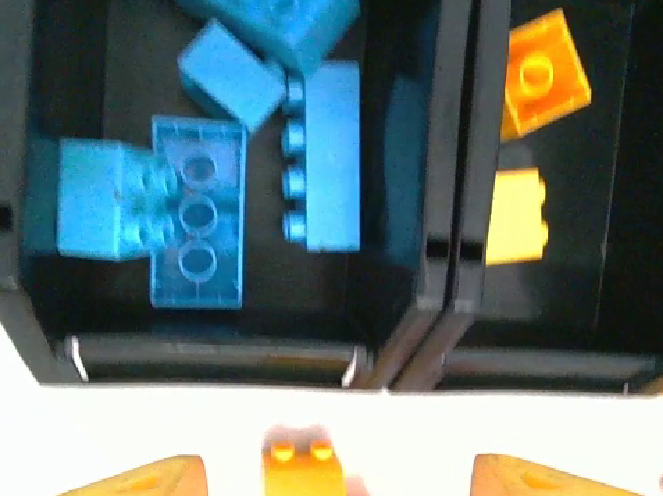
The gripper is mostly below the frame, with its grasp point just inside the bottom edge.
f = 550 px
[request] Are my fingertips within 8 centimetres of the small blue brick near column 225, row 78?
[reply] No.
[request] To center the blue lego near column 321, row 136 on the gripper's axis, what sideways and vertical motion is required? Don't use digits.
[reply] Left zero centimetres; up three centimetres.
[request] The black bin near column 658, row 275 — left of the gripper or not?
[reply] No.
